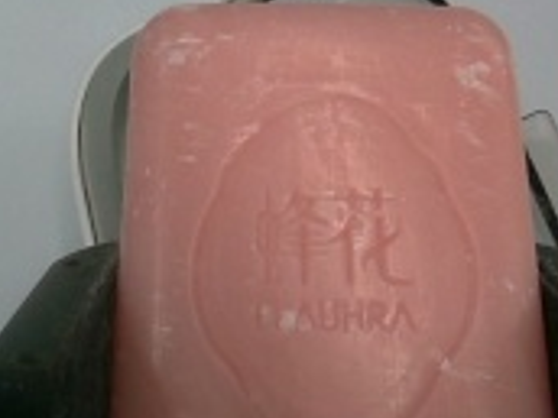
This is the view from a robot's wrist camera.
### Check the photo: how much farther is the point at (1, 212) than the point at (400, 228)?
That's about 11.3 centimetres.

### Determine whether the point at (283, 205) is located at a distance greater than 10 centimetres from the camera. (yes/no)
no

### At what distance from the camera does the point at (300, 299) appear?
The point at (300, 299) sits about 7.6 centimetres away.

### What depth would a depth sensor at the camera report for the point at (306, 89)?
The camera is 8.6 centimetres from the point at (306, 89).

### distance camera the point at (157, 260)
I'd estimate 7.9 centimetres.

### Tell me how far into the scene the point at (215, 137) sits, measured from the camera.
Approximately 8.4 centimetres.

